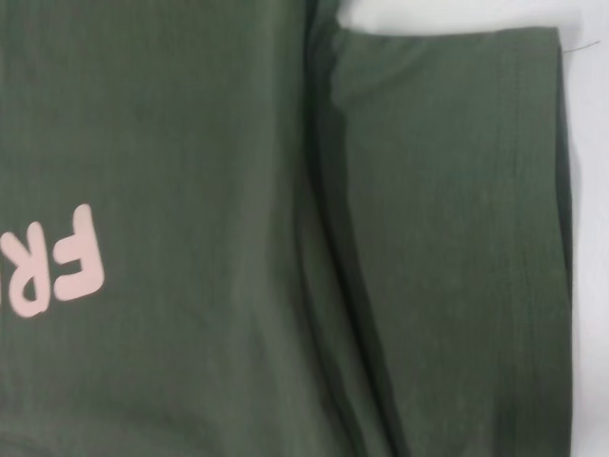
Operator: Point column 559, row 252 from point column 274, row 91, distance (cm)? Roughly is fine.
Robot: 12
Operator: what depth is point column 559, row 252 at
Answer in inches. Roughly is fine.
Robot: 8
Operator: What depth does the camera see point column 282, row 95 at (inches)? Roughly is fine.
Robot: 9
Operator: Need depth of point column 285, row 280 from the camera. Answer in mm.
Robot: 227
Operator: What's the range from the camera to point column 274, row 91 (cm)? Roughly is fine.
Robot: 23
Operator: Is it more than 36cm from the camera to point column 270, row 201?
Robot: no
